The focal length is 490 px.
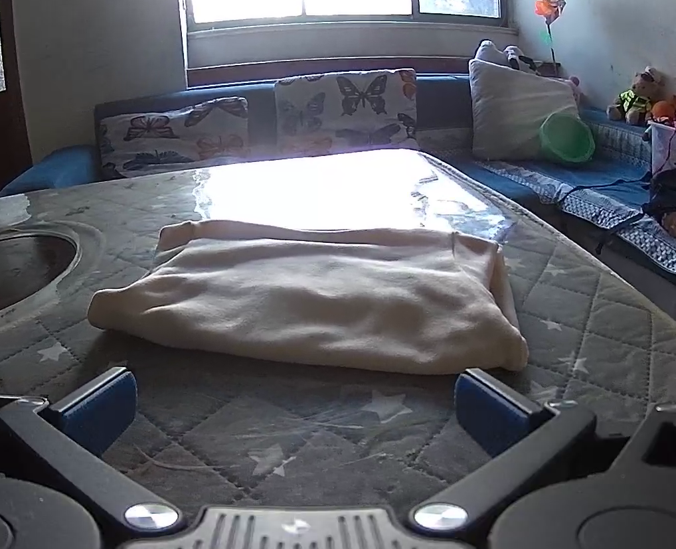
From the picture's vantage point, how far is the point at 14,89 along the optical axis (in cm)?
179.8

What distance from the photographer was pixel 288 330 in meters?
0.293

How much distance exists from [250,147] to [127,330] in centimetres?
180.0

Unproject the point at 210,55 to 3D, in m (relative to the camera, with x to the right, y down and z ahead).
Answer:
(-0.694, -1.222, 2.505)

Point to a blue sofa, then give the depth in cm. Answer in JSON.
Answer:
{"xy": [627, 206], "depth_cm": 148.5}

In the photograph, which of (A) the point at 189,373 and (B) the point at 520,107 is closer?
(A) the point at 189,373

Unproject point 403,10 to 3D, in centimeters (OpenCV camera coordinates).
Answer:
(43.9, -163.9, 277.3)

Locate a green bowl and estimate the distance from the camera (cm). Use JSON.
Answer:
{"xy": [568, 139], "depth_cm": 197.2}

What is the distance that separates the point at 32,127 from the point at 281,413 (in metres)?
2.238

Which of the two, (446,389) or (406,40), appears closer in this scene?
(446,389)

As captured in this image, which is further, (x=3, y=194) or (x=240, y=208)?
(x=3, y=194)

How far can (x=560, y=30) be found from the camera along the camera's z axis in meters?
2.430

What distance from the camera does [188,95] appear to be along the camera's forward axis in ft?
6.349

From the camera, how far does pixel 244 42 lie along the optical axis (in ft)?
8.278

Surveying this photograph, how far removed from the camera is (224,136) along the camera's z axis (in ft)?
6.240

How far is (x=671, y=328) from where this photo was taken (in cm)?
30.0

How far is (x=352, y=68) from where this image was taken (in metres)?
2.574

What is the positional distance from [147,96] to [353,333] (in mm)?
2005

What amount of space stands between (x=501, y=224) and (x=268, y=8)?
2634 millimetres
